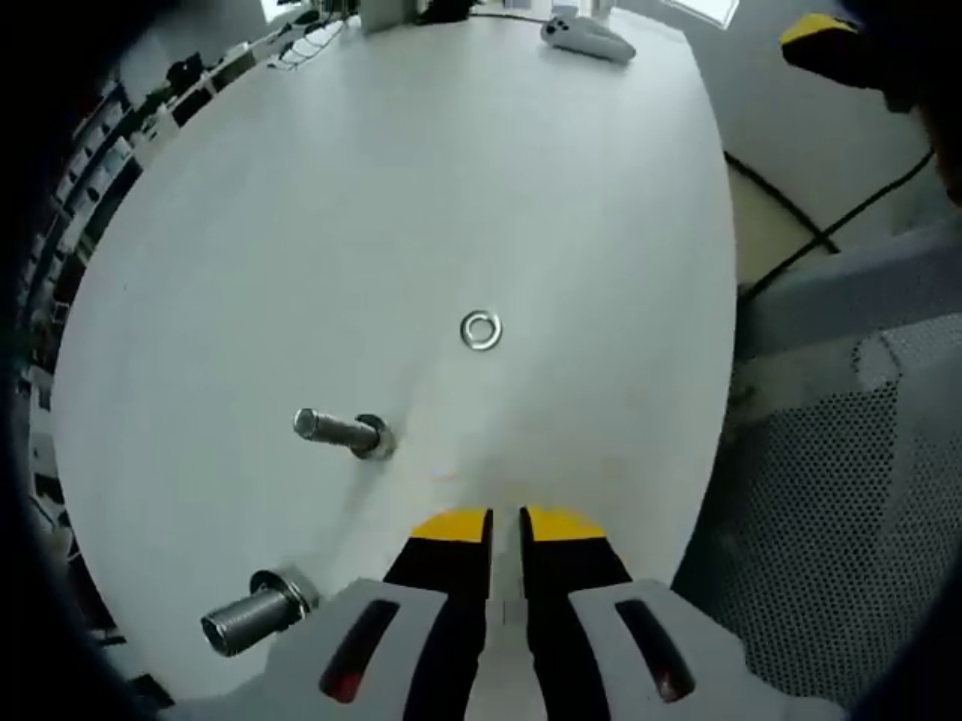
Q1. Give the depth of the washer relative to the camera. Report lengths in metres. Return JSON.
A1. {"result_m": 0.152}

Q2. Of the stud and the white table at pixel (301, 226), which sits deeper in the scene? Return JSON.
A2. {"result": "white table"}

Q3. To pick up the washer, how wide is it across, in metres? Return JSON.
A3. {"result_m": 0.020}

